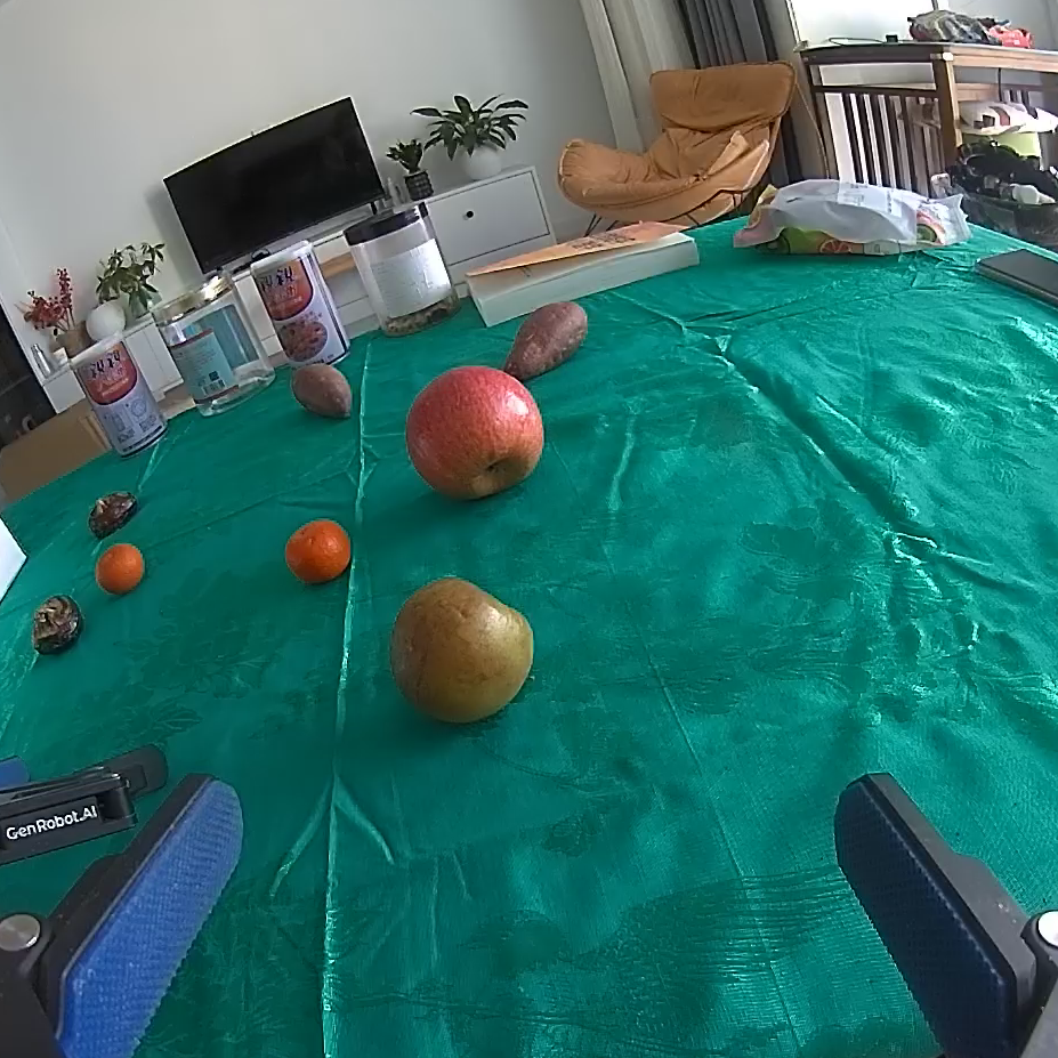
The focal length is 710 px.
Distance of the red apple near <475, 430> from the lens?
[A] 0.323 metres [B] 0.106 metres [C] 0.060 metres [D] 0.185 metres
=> A
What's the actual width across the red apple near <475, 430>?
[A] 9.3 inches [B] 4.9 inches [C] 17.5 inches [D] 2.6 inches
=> D
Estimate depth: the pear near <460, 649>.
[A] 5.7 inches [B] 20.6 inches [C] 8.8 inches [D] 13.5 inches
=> C
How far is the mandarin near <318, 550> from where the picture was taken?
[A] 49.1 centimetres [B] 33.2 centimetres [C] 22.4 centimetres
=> B
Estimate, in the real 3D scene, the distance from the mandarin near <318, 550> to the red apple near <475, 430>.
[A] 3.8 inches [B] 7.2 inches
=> A
